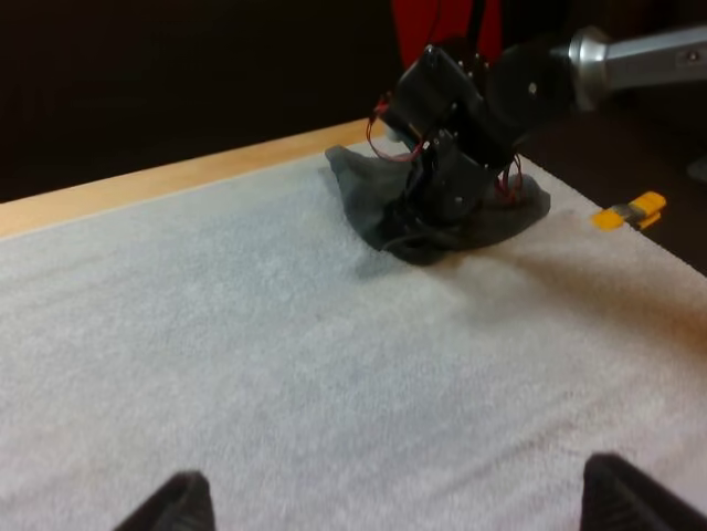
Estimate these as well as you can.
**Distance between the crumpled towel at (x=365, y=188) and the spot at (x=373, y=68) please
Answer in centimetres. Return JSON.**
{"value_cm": 50.9}

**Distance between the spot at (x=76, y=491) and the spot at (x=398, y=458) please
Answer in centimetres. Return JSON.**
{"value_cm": 22.5}

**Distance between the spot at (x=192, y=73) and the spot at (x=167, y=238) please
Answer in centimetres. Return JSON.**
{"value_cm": 39.3}

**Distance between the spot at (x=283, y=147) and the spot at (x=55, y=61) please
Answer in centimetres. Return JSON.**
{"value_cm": 30.7}

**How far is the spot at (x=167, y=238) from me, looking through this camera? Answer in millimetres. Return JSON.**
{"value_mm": 672}

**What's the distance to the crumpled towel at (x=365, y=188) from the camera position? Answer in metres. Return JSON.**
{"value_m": 0.718}

